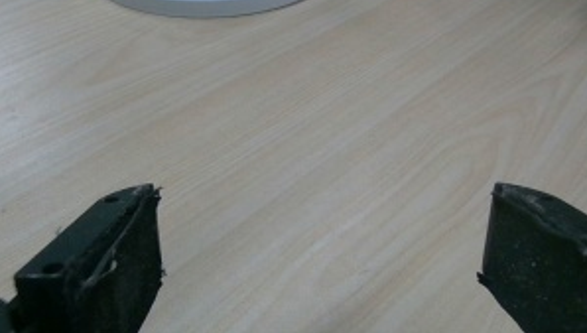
| depth to the spot at pixel 274,142 (metres) | 0.209 |
| larger camera distance the spot at pixel 8,294 or the spot at pixel 2,66 | spot at pixel 2,66 |
| deeper of the spot at pixel 121,239 and the spot at pixel 521,129 | spot at pixel 521,129 |
| distance the spot at pixel 521,129 to the spot at pixel 121,239 (metres) | 0.214 |
| real distance the spot at pixel 2,66 to the spot at pixel 253,121 (metres) | 0.154 |
| the spot at pixel 221,62 observed depth (metres) | 0.254 |
| spatial distance the spot at pixel 8,294 to the spot at pixel 274,142 (metres) | 0.124 |
